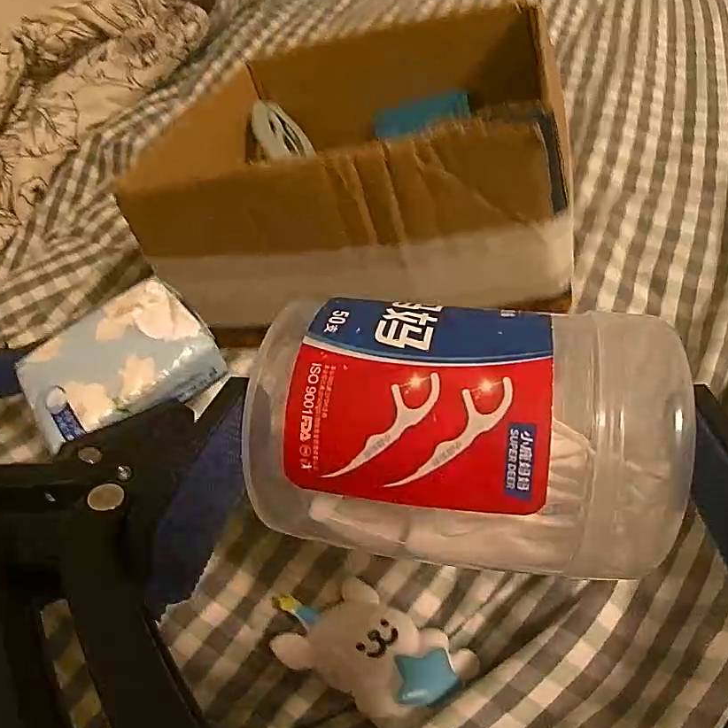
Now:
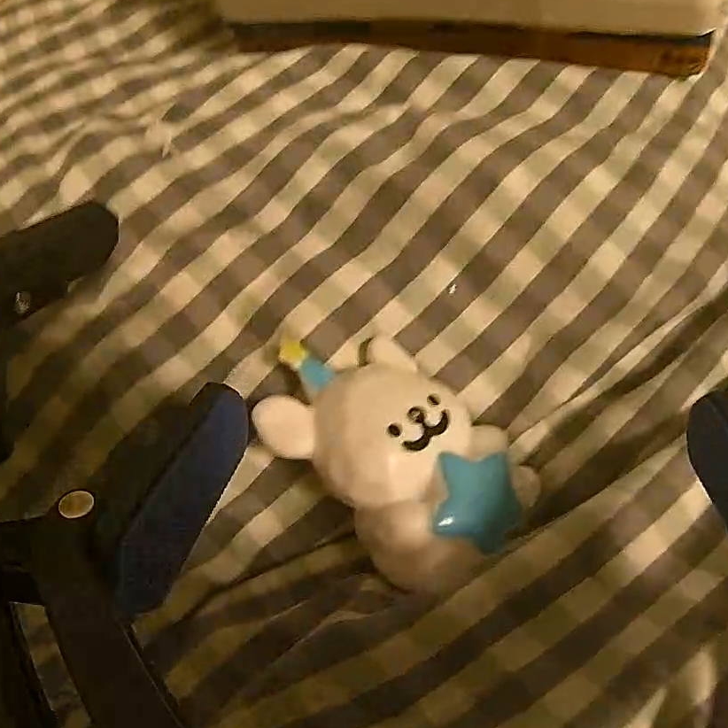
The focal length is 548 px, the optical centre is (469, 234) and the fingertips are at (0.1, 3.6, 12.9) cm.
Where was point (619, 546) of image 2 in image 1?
[524, 693]
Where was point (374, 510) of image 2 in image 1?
[358, 693]
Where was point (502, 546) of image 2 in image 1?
[444, 702]
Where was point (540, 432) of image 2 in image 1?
[478, 621]
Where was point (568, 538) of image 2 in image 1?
[483, 693]
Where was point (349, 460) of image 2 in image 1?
[336, 666]
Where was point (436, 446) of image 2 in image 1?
[391, 651]
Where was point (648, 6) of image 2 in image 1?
[510, 286]
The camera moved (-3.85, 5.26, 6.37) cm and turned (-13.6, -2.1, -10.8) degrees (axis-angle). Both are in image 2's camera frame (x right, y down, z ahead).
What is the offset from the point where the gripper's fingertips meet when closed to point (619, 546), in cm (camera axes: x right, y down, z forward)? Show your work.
In image 1: (524, 693)
Lens distortion: too large to triangulate
Estimated depth ≈ 11.1 cm
Right of the camera ≈ 3.6 cm
Down from the camera ≈ 7.4 cm
From the fingertips = (right, down, depth) − fingertips = (3.6, 7.4, 11.1) − (0.1, 3.6, 12.9) = (3.5, 3.8, -1.8) cm
If I closed now, would that point be between the fingertips? no
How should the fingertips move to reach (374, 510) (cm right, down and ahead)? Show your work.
In image 1: (358, 693)
Lens distortion: too large to triangulate
Estimated depth ≈ 11.4 cm
Right of the camera ≈ -2.2 cm
Down from the camera ≈ 6.4 cm
From the fingertips = (right, down, depth) − fingertips = (-2.2, 6.4, 11.4) − (0.1, 3.6, 12.9) = (-2.3, 2.8, -1.5) cm
If I closed now, would that point be between the fingertips? no
